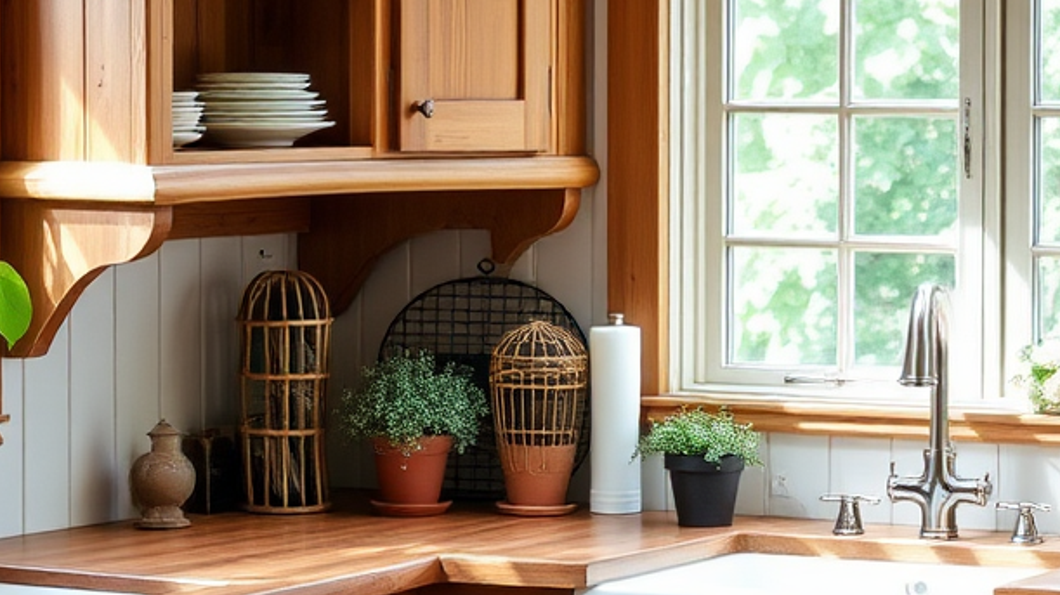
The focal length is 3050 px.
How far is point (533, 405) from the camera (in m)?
5.246
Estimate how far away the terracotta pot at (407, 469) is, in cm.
522.7
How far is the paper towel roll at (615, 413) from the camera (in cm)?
520.3
